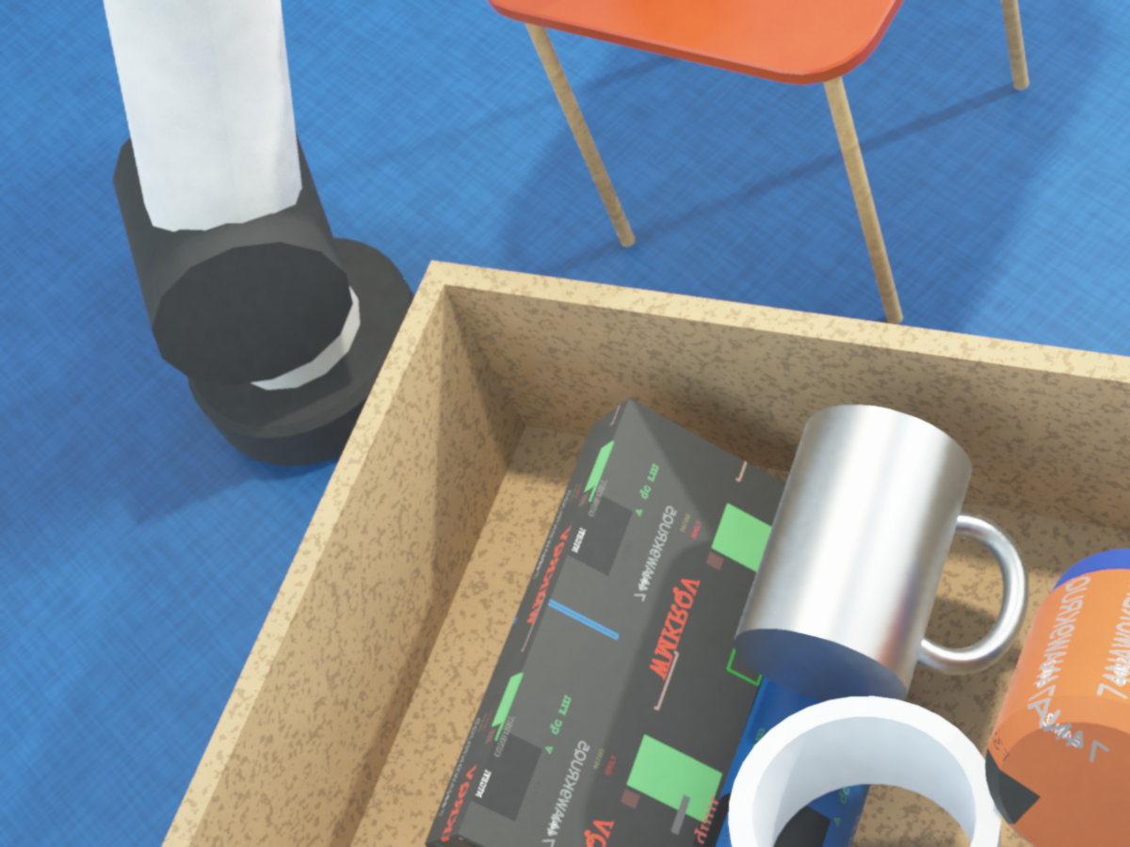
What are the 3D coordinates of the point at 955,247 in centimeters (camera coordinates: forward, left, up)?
(91.9, -18.4, 8.3)

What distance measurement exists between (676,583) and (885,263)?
18.4 centimetres

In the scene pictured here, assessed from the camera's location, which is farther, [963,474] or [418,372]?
[418,372]

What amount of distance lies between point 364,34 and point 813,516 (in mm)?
513

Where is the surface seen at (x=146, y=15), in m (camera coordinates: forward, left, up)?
(0.761, 0.163, 0.159)

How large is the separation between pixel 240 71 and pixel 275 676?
0.798ft

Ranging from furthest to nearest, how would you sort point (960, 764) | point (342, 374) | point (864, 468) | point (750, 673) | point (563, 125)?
point (563, 125) > point (342, 374) > point (750, 673) > point (864, 468) > point (960, 764)

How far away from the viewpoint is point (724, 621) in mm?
796

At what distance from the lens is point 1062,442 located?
2.533ft

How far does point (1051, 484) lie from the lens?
31.64 inches

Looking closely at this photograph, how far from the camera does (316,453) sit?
0.948 metres

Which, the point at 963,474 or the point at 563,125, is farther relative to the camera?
the point at 563,125

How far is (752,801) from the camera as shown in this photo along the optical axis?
677mm

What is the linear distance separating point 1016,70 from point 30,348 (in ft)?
1.759

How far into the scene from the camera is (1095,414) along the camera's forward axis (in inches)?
29.35

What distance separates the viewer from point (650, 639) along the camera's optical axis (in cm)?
78.1

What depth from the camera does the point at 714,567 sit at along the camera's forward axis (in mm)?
802
